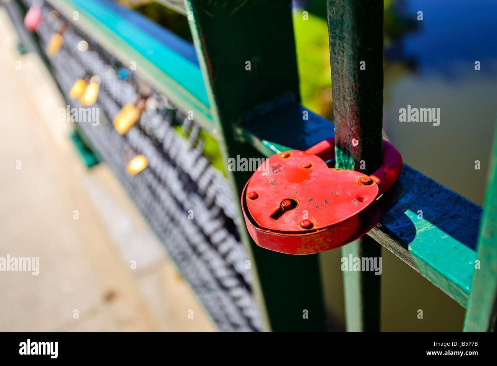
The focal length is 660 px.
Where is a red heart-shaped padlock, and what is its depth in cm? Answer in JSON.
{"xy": [313, 200], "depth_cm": 33.0}
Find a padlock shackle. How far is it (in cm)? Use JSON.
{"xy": [378, 175], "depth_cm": 33.8}
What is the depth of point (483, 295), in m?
0.294
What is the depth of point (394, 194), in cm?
34.9
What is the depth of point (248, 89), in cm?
43.4
